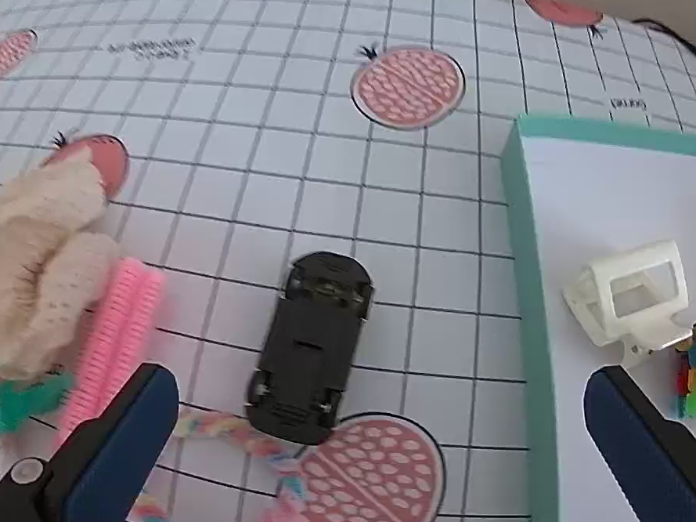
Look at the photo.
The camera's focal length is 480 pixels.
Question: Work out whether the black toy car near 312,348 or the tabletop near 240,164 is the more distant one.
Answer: The tabletop, by depth.

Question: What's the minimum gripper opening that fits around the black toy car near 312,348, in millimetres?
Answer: About 33 millimetres, judging by the image.

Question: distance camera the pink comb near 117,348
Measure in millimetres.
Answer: Around 165 millimetres.

